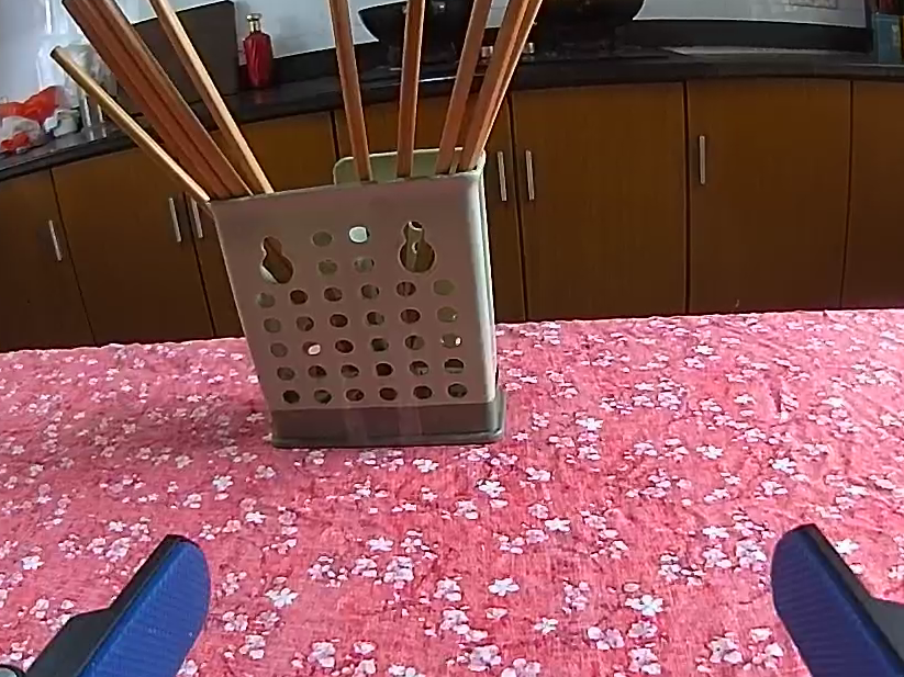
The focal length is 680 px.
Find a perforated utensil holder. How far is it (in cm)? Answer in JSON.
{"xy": [361, 291], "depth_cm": 32.1}
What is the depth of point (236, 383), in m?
0.437
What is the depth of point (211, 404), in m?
0.414
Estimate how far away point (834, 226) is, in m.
1.461
